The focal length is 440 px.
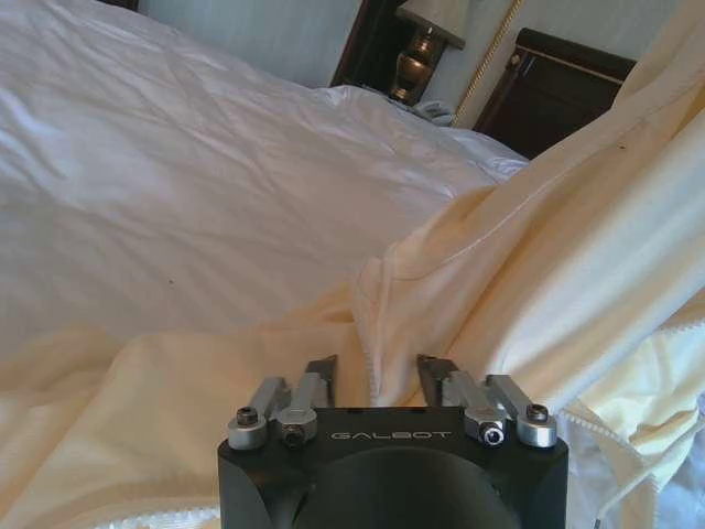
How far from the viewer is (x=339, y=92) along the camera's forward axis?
1.739 metres

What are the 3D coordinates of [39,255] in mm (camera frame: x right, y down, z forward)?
(-239, -11, 326)

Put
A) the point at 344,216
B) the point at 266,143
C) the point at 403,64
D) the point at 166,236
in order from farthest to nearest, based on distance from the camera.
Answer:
1. the point at 403,64
2. the point at 266,143
3. the point at 344,216
4. the point at 166,236

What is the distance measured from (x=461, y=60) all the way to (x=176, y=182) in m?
2.497

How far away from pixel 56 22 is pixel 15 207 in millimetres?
764

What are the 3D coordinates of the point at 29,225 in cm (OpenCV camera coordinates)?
(-26.6, -3.6, 35.0)

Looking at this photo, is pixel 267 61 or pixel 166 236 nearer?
pixel 166 236

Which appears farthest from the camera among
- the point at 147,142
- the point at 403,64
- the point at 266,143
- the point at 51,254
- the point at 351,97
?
the point at 403,64

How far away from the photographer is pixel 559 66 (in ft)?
6.574

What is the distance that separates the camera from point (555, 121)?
200.0 centimetres

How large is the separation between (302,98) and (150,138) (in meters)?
0.921

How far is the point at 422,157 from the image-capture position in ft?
4.033

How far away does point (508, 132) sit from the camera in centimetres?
220.8

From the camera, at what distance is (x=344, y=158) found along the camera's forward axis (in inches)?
37.43

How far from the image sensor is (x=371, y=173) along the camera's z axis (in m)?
0.937

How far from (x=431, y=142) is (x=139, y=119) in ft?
3.010

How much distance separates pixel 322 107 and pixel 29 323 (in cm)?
130.8

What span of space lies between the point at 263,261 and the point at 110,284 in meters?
0.159

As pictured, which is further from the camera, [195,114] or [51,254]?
[195,114]

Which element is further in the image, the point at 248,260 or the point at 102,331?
the point at 248,260

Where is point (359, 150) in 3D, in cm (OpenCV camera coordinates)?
(1.2, -29.1, 106.0)

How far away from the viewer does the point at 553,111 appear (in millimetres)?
2014

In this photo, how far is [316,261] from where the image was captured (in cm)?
52.2
